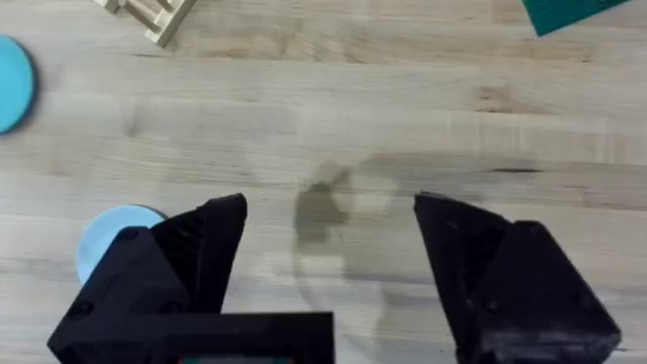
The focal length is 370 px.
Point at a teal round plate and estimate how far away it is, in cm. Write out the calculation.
Pixel: (128, 215)
Opposite edges: (76, 261), (143, 207)
Size in pixels = √((143 − 76)² + (261 − 207)²) = 86 px
Physical size ≈ 9.5 cm
Distance from the camera = focal length × physical size ÷ size in pixels = 370 × 9.5 ÷ 86 = 40.9 cm
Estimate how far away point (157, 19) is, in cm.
38.5
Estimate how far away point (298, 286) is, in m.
0.39
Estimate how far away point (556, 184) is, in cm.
37.1
